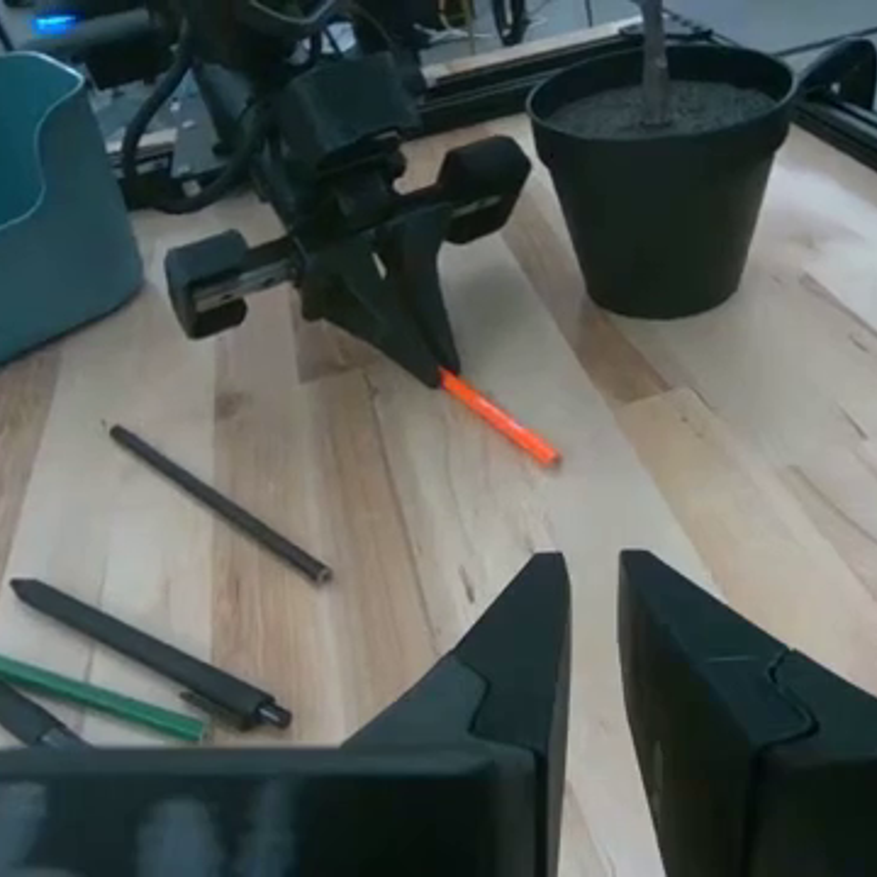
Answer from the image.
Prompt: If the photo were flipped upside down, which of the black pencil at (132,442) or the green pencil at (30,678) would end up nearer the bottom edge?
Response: the black pencil

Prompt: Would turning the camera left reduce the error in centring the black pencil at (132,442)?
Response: yes

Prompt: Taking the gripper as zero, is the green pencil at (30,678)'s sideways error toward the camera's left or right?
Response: left

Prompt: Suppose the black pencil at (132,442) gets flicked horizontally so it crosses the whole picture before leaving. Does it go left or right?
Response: right

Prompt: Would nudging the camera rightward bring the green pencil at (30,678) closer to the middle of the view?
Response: no

